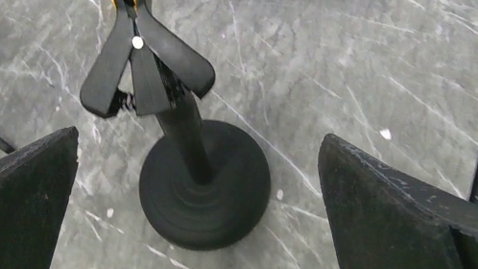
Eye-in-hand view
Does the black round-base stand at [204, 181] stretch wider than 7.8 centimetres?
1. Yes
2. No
1.
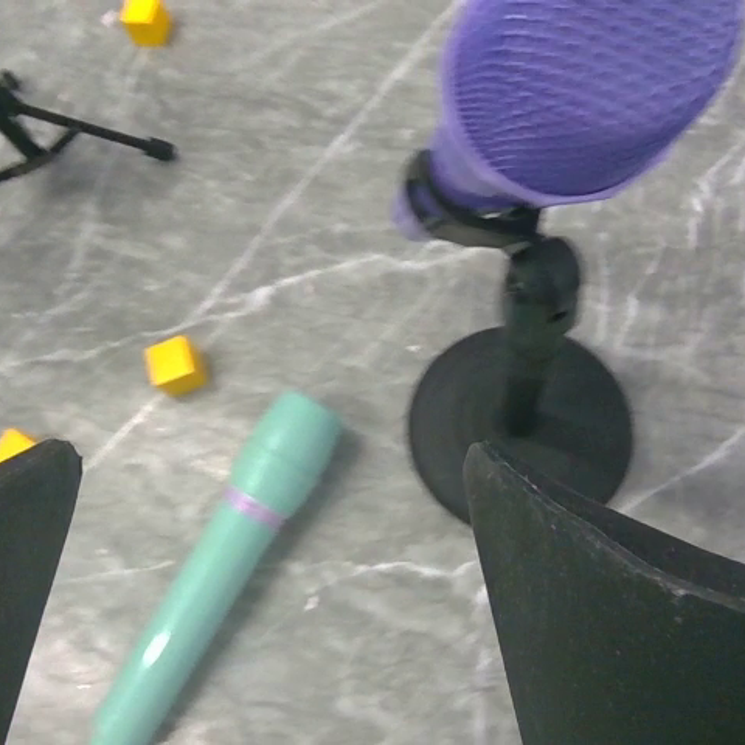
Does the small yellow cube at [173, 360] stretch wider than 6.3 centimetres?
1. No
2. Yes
1.
